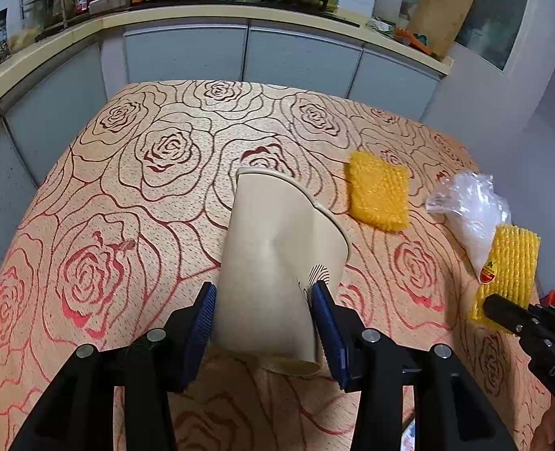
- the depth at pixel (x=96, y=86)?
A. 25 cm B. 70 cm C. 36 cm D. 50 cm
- D.
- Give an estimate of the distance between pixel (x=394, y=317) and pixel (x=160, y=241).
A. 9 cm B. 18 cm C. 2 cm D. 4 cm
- B.
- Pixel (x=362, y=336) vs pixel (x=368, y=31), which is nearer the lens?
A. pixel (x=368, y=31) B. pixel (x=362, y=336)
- B.
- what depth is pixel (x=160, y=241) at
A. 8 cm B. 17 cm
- B.
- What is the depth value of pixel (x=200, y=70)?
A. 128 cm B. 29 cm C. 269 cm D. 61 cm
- D.
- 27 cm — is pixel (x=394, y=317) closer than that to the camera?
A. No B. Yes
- B.
